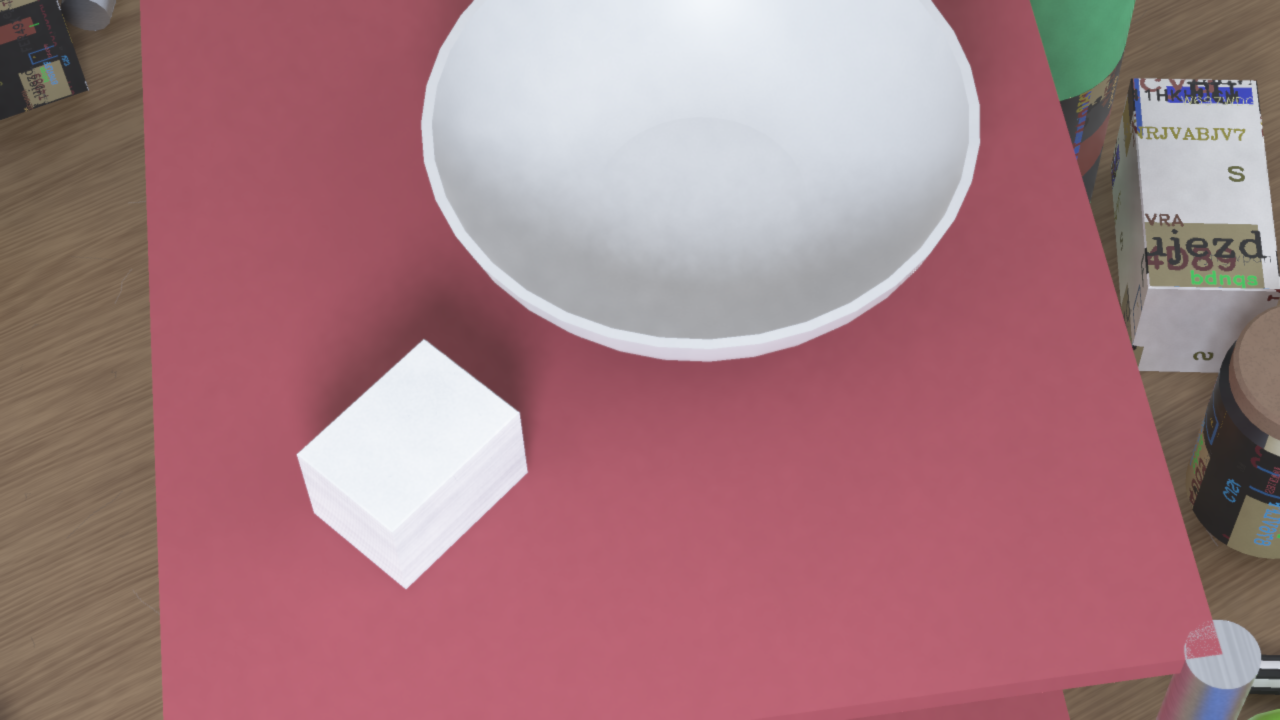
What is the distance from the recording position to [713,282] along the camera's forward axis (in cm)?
70.1

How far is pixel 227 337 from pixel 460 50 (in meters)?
0.11

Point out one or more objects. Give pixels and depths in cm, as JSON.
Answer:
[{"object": "bowl", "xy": [700, 162], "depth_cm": 72.4}, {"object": "block", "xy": [414, 462], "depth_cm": 63.7}]

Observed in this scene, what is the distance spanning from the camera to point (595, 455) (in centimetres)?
67.5

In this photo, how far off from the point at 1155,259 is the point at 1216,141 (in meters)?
0.08

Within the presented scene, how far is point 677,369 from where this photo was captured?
0.69 meters

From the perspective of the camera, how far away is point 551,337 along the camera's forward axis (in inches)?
27.44

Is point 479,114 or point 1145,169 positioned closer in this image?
point 479,114

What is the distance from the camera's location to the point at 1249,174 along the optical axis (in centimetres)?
113.2

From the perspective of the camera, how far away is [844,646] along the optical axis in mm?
642

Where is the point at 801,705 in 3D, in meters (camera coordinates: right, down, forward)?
(0.043, 0.092, 0.633)

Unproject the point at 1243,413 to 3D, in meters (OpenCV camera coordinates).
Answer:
(0.261, 0.023, 1.032)

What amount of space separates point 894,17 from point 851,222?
0.206 ft

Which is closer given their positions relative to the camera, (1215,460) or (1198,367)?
(1215,460)

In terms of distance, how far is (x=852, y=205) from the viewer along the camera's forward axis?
2.334 ft

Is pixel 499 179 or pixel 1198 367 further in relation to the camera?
pixel 1198 367

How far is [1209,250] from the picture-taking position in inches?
43.67

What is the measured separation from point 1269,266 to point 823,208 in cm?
45.6
